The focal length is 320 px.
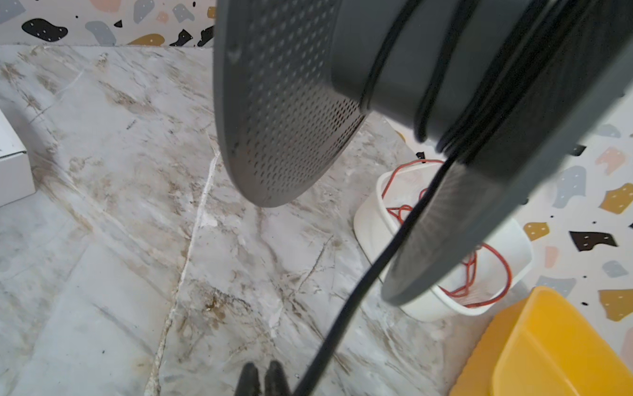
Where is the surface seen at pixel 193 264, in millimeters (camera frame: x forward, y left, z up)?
(273, 112, -56)

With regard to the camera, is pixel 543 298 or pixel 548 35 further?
pixel 543 298

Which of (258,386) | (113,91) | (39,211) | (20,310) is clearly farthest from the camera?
(113,91)

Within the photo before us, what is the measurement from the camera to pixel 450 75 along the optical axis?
110 mm

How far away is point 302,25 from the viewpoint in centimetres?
9.3

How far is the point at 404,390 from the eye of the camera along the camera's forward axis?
32.6 centimetres

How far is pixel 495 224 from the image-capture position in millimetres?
71

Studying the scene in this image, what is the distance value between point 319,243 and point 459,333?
0.194 meters

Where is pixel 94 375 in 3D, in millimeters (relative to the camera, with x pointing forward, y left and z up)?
(193, 150, -112)

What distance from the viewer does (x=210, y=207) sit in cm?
31.5

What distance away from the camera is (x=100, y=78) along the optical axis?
32.5 cm

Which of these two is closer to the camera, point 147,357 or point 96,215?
point 147,357

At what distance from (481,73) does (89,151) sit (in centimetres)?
31.4

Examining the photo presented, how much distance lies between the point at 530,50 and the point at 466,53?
0.015 m

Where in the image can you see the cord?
(359,291)

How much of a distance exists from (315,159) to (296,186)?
0.049 feet

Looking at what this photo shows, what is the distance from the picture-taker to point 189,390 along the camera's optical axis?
22.2 cm

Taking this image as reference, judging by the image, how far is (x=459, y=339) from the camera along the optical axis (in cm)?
40.5
